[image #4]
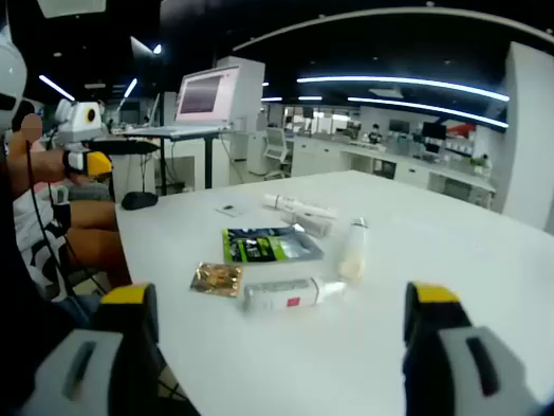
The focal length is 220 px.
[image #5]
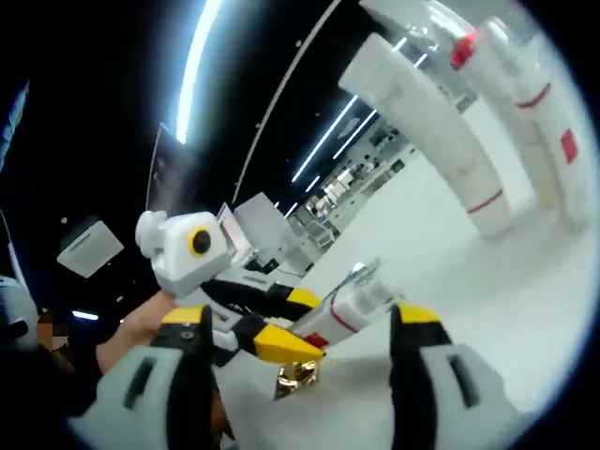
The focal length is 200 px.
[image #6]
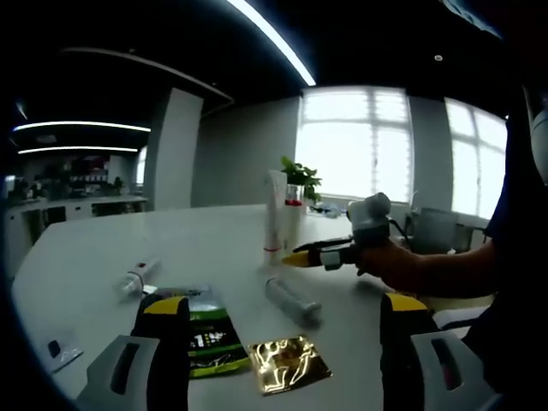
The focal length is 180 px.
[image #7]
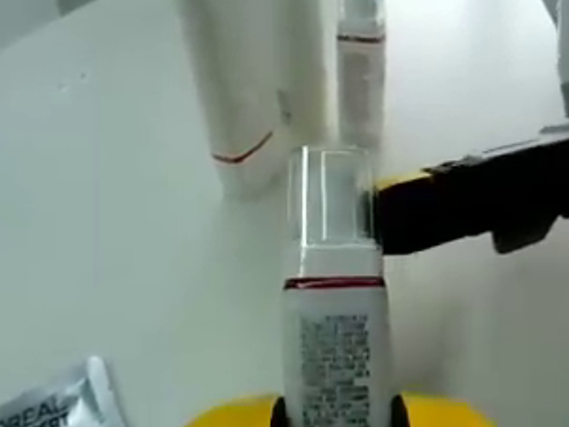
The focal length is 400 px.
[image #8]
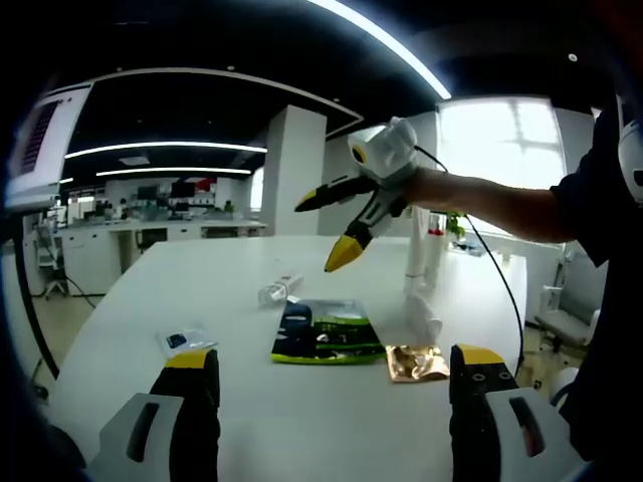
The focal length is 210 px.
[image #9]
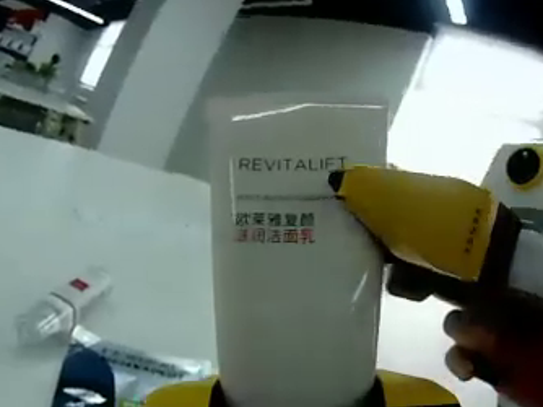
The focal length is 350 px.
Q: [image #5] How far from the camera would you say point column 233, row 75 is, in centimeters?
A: 178.8cm.
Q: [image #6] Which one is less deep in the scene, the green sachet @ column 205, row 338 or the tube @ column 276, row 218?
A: The green sachet.
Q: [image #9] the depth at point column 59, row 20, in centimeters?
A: 410.8cm.
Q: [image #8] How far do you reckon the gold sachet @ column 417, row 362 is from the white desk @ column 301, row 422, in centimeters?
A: 13.2cm.
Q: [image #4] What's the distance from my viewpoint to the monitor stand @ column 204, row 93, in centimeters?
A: 76.5cm.
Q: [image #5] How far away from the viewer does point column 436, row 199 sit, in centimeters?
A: 27.2cm.
